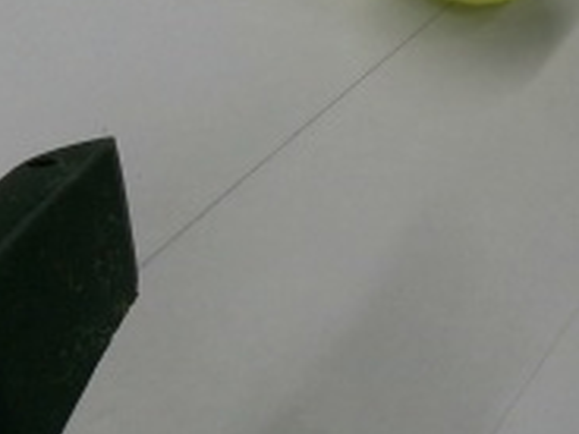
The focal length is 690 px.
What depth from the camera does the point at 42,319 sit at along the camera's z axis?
0.08m

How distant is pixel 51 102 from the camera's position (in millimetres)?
208

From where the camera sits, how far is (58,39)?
22.3cm

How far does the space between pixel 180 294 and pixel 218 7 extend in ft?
0.35

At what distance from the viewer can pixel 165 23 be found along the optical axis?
0.743ft

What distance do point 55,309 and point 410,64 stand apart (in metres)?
0.16

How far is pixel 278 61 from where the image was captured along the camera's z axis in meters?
0.22

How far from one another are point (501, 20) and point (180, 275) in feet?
0.46

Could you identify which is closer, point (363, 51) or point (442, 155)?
point (442, 155)

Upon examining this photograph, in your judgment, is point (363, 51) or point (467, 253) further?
point (363, 51)

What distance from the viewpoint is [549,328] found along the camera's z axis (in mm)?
165

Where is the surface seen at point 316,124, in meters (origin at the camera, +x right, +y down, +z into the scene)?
(0.008, -0.027, 0.203)

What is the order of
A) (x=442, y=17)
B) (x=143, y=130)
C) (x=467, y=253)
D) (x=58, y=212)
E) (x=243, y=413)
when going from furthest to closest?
(x=442, y=17) → (x=143, y=130) → (x=467, y=253) → (x=243, y=413) → (x=58, y=212)

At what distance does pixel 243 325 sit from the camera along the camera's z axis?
16.6 centimetres

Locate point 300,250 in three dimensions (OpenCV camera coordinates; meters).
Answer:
(0.003, 0.009, 0.179)

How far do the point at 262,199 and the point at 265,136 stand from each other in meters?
0.02

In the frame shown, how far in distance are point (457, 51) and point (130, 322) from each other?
133mm

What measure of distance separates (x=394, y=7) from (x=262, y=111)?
65 millimetres

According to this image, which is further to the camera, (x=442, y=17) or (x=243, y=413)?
(x=442, y=17)

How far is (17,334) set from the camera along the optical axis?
74 millimetres

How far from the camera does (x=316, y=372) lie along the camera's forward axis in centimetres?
15.9

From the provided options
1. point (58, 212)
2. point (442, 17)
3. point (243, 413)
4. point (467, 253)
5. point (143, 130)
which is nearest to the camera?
point (58, 212)

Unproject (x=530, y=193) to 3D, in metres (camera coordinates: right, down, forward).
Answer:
(0.069, -0.007, 0.188)
